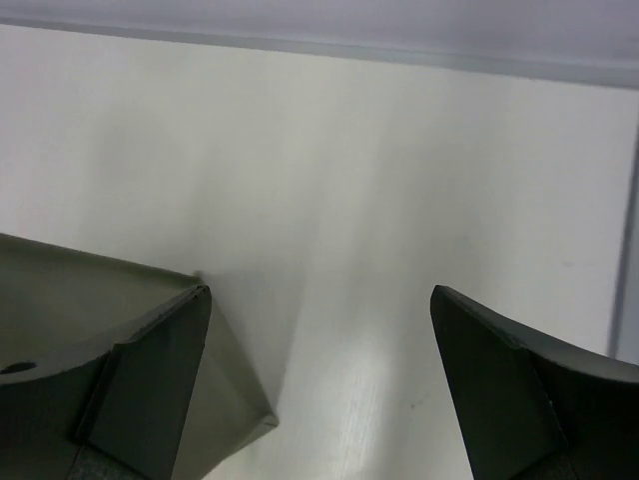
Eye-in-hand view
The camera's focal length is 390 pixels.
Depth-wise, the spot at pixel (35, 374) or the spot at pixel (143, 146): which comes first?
the spot at pixel (35, 374)
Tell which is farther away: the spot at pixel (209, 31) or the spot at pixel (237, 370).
the spot at pixel (209, 31)
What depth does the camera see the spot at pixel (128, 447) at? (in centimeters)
approximately 8.9 centimetres
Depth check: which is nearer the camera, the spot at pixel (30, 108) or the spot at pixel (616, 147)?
the spot at pixel (616, 147)
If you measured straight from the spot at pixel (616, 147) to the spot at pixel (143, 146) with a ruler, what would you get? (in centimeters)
approximately 60.3 centimetres
